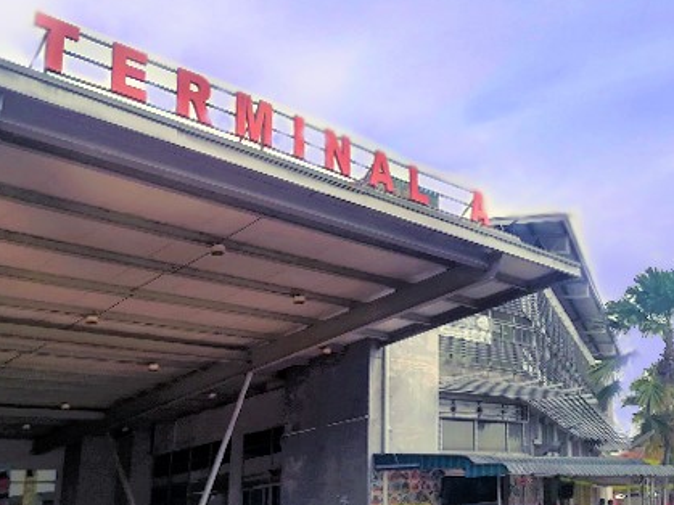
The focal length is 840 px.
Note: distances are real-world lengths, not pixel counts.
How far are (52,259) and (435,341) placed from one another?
888cm

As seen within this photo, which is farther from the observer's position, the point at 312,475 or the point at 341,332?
the point at 312,475

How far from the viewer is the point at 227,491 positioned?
18.4m

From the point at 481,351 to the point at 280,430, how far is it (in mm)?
4654

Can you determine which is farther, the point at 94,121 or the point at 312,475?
the point at 312,475

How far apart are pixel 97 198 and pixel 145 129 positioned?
1436 mm

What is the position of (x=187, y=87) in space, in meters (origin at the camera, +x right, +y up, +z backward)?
(-1.60, 1.77, -8.98)

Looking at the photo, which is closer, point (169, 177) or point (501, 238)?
point (169, 177)

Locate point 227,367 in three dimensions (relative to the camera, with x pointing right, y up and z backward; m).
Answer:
(-1.99, -2.09, -15.23)

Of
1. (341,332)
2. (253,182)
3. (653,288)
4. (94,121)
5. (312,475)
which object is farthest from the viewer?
(653,288)

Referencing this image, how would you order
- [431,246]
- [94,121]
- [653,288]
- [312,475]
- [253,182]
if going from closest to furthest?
1. [94,121]
2. [253,182]
3. [431,246]
4. [312,475]
5. [653,288]

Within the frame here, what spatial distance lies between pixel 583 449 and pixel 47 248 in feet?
61.1

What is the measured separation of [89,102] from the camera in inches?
281

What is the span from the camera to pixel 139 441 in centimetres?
2218

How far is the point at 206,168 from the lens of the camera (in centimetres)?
813

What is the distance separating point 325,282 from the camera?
11.7m

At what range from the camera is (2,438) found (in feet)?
70.9

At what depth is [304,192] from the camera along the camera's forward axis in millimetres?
8948

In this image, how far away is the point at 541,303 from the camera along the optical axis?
21968 mm

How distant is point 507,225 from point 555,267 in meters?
10.6

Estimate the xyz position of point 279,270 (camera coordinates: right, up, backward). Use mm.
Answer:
(-766, -244, -11120)

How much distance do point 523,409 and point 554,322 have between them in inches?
212

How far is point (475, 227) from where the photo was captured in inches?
416
